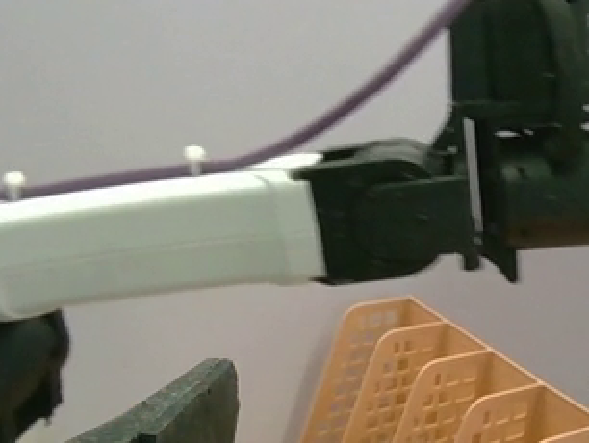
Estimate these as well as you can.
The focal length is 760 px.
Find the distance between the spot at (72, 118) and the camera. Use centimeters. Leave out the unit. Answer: 73.4
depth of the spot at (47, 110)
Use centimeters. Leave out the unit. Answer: 72.7
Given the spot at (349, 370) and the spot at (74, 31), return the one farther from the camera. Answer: spot at (349, 370)
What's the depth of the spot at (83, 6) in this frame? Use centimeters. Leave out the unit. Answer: 71.5
